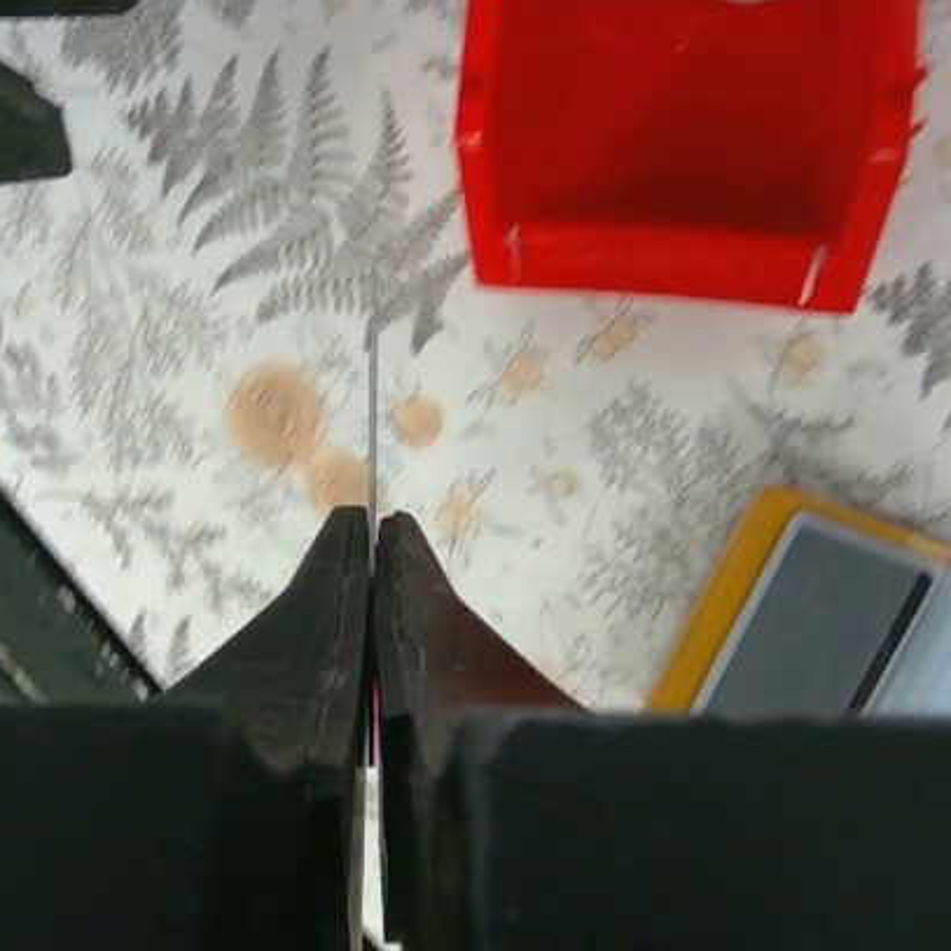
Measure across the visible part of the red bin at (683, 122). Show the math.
Real size ~ 12.0 cm
Opposite edges: (465, 48), (922, 72)
Size in pixels = sqrt((922 - 465)**2 + (72 - 48)**2) = 458 px
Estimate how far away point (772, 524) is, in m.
0.310
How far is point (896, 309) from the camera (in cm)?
33.2
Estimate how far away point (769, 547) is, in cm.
31.1
